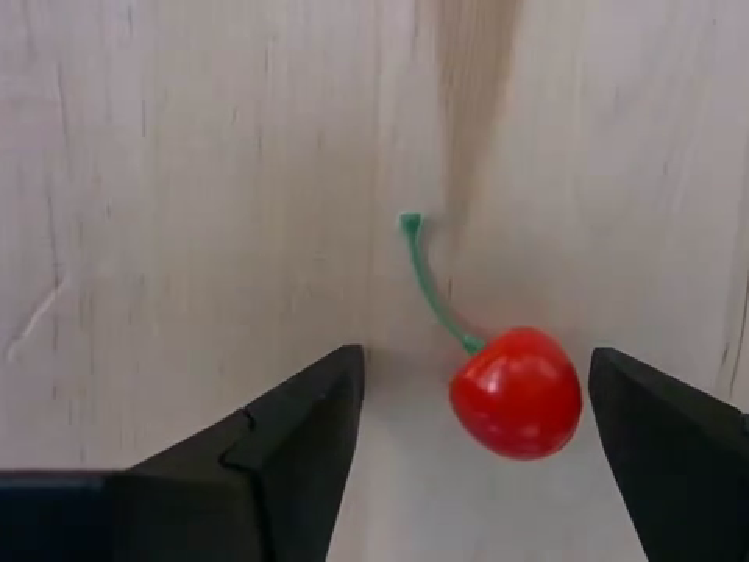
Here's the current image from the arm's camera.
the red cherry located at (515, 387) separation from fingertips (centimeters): 1.3
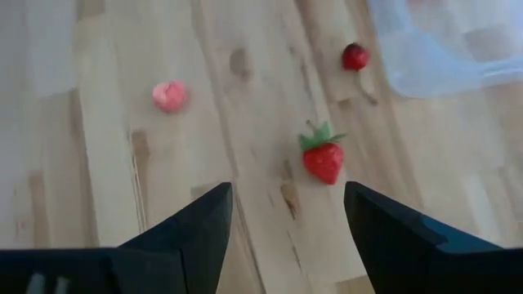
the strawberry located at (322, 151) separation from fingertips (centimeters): 10.4
